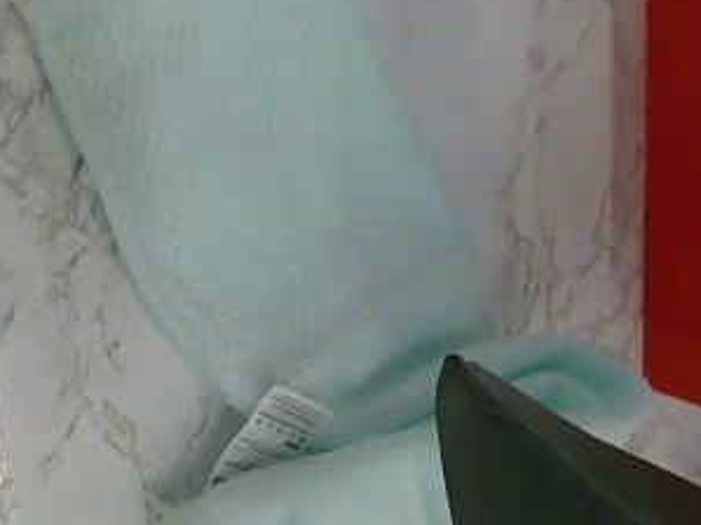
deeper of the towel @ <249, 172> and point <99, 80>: The towel @ <249, 172>.
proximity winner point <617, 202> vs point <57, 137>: Point <57, 137>.
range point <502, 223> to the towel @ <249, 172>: 14.5 cm.
